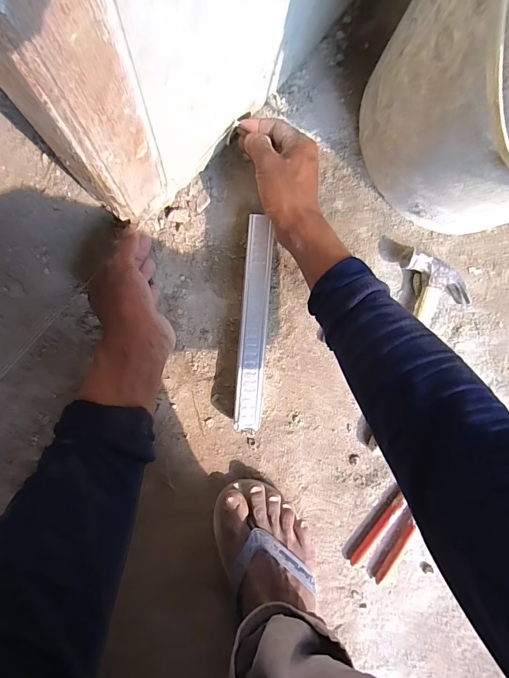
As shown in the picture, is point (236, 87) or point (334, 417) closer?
point (236, 87)

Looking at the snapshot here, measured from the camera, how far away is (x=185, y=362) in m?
0.46

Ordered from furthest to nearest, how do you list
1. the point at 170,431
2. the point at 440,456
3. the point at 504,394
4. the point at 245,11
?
the point at 504,394
the point at 170,431
the point at 245,11
the point at 440,456

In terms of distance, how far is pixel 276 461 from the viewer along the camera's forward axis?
18.93 inches

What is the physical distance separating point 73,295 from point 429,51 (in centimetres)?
42.6

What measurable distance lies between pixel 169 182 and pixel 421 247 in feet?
1.09

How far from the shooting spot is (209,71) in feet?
1.00

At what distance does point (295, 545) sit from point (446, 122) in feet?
1.55

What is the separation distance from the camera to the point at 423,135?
36.9 centimetres

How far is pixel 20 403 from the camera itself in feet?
1.43

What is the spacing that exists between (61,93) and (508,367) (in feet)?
1.90

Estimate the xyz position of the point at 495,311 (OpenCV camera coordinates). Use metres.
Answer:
(0.329, -0.038, 0.513)

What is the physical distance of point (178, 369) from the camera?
46.2 cm

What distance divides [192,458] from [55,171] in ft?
1.21

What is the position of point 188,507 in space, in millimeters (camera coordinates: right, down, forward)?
(-84, 216, 480)

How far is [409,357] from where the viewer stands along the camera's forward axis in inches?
11.71

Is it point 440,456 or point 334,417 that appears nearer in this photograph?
point 440,456

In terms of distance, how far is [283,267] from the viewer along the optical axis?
1.571 feet

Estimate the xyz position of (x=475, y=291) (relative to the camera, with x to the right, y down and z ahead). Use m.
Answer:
(0.302, -0.066, 0.514)

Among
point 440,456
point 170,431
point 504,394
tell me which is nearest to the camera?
point 440,456

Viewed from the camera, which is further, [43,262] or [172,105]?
[43,262]

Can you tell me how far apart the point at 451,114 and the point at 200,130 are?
23.0 cm

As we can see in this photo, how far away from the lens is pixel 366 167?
485 millimetres
